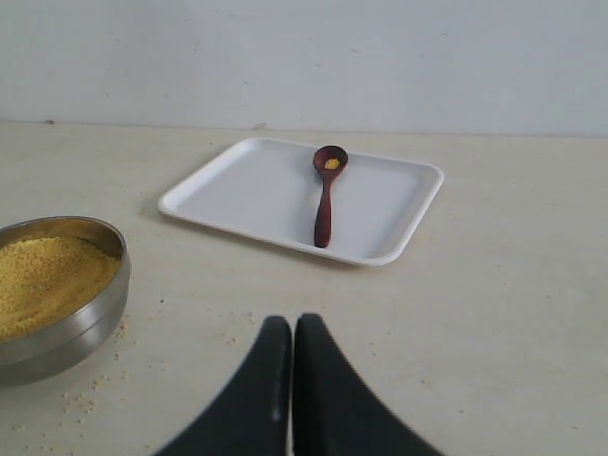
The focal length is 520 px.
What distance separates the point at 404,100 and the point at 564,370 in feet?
1.285

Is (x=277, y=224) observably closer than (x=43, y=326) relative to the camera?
No

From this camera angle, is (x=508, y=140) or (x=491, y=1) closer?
(x=491, y=1)

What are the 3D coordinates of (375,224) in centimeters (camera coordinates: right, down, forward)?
(6.9, -0.3, 49.5)

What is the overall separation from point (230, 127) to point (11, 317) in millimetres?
424

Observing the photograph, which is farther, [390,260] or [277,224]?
[277,224]

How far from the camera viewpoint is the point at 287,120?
68.9 centimetres

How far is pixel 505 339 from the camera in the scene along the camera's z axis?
0.369 metres

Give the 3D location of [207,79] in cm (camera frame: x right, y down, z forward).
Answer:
(-12.8, -19.7, 67.8)

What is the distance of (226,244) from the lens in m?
0.482

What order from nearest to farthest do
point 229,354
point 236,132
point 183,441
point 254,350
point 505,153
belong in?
point 183,441
point 254,350
point 229,354
point 505,153
point 236,132

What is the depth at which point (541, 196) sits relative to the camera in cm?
52.2

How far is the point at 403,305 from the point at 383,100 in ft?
1.081

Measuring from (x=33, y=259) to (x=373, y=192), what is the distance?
0.324 meters

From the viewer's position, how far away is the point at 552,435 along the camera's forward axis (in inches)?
12.07

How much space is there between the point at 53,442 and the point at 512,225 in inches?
15.91

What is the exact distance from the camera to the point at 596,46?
0.563m

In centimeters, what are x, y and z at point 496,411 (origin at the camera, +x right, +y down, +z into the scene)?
(11.7, 11.1, 32.2)

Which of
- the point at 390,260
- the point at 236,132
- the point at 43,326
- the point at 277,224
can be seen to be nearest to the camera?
the point at 43,326

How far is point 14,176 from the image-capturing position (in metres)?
0.627

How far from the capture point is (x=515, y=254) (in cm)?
44.8

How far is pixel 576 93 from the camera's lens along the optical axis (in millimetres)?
596

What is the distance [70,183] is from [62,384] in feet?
1.022
